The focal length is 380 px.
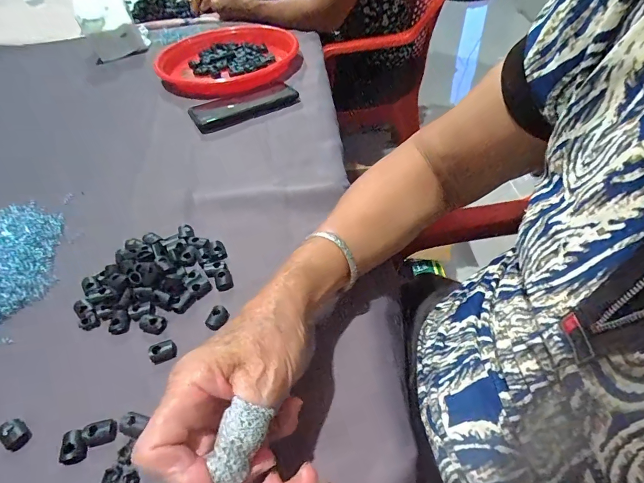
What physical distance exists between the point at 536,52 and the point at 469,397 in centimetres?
23.4

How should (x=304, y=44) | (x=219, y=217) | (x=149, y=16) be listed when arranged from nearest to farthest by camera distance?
1. (x=219, y=217)
2. (x=304, y=44)
3. (x=149, y=16)

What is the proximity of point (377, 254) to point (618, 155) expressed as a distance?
179mm

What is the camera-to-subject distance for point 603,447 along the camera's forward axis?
180mm

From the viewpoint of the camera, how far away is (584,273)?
0.665 feet

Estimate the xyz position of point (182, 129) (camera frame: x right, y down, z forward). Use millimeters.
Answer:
(-212, -170, 582)

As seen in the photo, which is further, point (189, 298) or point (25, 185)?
point (25, 185)

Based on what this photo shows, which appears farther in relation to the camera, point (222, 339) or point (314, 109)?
point (314, 109)

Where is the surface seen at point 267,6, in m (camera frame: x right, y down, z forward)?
(-0.117, -0.508, 0.828)

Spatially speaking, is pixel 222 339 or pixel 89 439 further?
pixel 89 439

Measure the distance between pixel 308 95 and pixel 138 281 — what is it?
394 millimetres

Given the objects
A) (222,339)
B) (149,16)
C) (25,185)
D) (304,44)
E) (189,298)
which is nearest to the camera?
(222,339)

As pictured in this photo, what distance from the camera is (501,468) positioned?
0.241 metres

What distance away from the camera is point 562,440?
21.1cm

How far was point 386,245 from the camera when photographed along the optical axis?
0.332m

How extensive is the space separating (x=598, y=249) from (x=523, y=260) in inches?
2.44

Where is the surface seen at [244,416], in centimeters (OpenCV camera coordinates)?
(-4.1, 9.1, 20.0)

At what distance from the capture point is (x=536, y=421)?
226 millimetres

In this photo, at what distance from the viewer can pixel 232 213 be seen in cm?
42.6

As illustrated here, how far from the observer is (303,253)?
0.283 m

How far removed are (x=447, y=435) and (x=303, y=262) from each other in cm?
15.9

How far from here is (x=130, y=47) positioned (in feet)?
2.565

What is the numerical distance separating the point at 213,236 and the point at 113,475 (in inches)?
8.74
